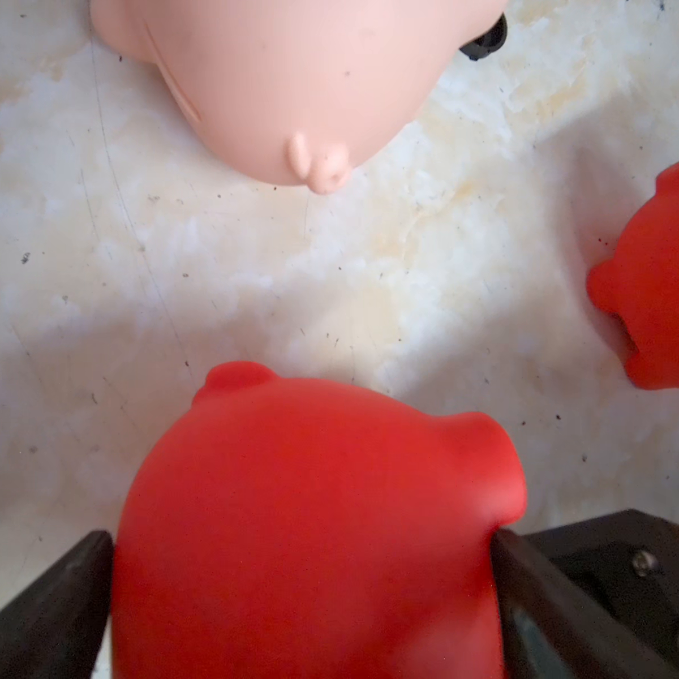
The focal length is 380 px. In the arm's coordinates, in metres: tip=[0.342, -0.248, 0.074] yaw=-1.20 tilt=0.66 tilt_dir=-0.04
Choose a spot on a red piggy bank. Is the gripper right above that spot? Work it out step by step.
Red piggy bank: pixel (316, 507)
Where the gripper would land: (297, 552)
Offset right in the picture ≈ -0.001 m
Offset up in the picture ≈ 0.016 m
Picture right, in the arm's axes = (cos(yaw), sin(yaw)) = (cos(-1.20), sin(-1.20)) = (0.362, -0.932)
Picture up, in the arm's axes = (-sin(yaw), cos(yaw)) = (0.932, 0.362)
Move = offset right * picture right + offset up * picture up = -0.001 * (0.362, -0.932) + 0.016 * (0.932, 0.362) = (0.015, 0.007) m
Goal = tip + move = (0.342, -0.248) + (0.015, 0.007) = (0.357, -0.241) m
Length of the move = sqrt(0.015^2 + 0.007^2) = 0.017 m
Lined up (within 0.02 m)? 0.017 < 0.02, so yes
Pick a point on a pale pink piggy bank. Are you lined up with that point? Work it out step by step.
Pale pink piggy bank: pixel (297, 81)
Where the gripper would land: (297, 552)
Offset right in the picture ≈ -0.001 m
Offset up in the picture ≈ 0.114 m
Picture right, in the arm's axes = (cos(yaw), sin(yaw)) = (cos(-1.20), sin(-1.20)) = (0.362, -0.932)
Picture up, in the arm's axes = (-sin(yaw), cos(yaw)) = (0.932, 0.362)
Move = offset right * picture right + offset up * picture up = -0.001 * (0.362, -0.932) + 0.114 * (0.932, 0.362) = (0.106, 0.042) m
Goal = tip + move = (0.342, -0.248) + (0.106, 0.042) = (0.448, -0.206) m
Length of the move = sqrt(0.106^2 + 0.042^2) = 0.114 m
Lined up (within 0.02 m)? 0.114 >= 0.02, so no
